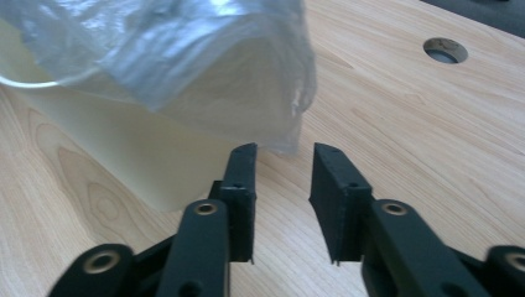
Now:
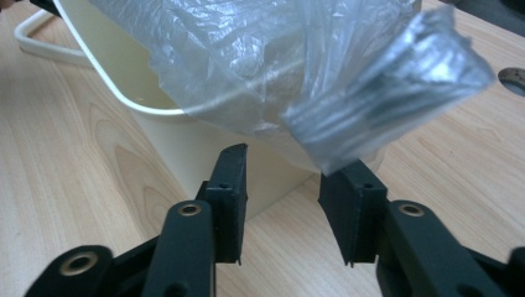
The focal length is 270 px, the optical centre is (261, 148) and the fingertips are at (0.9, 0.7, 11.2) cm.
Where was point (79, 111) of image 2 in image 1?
[18, 118]
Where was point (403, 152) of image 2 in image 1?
[337, 123]
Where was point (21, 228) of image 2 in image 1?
out of view
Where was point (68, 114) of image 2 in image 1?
[6, 121]
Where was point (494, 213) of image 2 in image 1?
[419, 168]
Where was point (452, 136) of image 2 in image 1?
[382, 104]
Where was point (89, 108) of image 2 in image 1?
[28, 113]
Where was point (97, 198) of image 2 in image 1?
[39, 200]
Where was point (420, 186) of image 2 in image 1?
[353, 151]
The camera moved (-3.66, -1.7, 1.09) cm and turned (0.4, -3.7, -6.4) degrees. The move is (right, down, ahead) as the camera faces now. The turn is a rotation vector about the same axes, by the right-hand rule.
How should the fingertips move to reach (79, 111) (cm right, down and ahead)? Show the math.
Same point in image 1: (18, 118)
Lens distortion: small
Corrected for the turn = (18, 118) rotated by (-0.4, 3.7, 6.4) degrees = (52, 97)
Shift in x = 52 − 79 = -27 px
Pixels from centre = 52 − 261 = -209 px
Depth = (focal length × move right − pixels from centre × move ahead) ÷ shift = (270 × (-3.66) − (-209) × 1.09) ÷ (-27) = (-988.2 − (-227.81)) ÷ (-27) = -760.39 ÷ (-27) = 28.2 cm
Right of the camera ≈ -19.2 cm
Down from the camera ≈ -3.8 cm
Offset = (right, down, depth) − fingertips = (-19.2, -3.8, 28.2) − (0.9, 0.7, 11.2) = (-20.1, -4.5, 17.0) cm
Between the fingers? no
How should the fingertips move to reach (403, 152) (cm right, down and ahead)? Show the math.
Same point in image 1: (337, 123)
Lens distortion: small
Corrected for the turn = (337, 123) rotated by (-0.4, 3.7, 6.4) degrees = (358, 134)
Shift in x = 358 − 403 = -45 px
Pixels from centre = 358 − 261 = 97 px
Depth = (focal length × move right − pixels from centre × move ahead) ÷ shift = (270 × (-3.66) − 97 × 1.09) ÷ (-45) = (-988.2 − 105.73) ÷ (-45) = -1093.93 ÷ (-45) = 24.3 cm
Right of the camera = (x − centre x) × depth ÷ focal length = (403 − 261) × 24.3 ÷ 270 = 12.8 cm
Down from the camera = (y − centre y) × depth ÷ focal length = (152 − 148) × 24.3 ÷ 270 = 0.4 cm
Offset = (right, down, depth) − fingertips = (12.8, 0.4, 24.3) − (0.9, 0.7, 11.2) = (11.9, -0.3, 13.1) cm
Between the fingers? no
